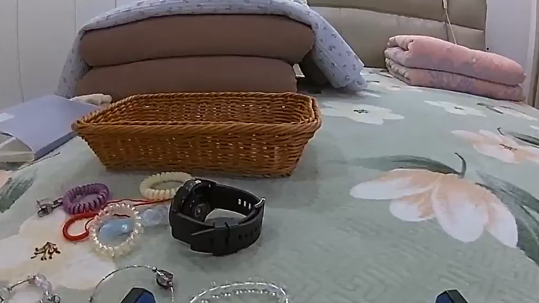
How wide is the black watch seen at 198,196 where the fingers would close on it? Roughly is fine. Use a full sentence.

The true width of the black watch seen at 198,196 is 7 cm.

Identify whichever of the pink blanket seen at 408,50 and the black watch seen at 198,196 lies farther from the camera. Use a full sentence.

In this photo, of the pink blanket seen at 408,50 and the black watch seen at 198,196, the more distant one is the pink blanket.

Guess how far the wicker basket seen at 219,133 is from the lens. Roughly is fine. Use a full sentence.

Seen from the camera, the wicker basket seen at 219,133 lies at a depth of 30 cm.

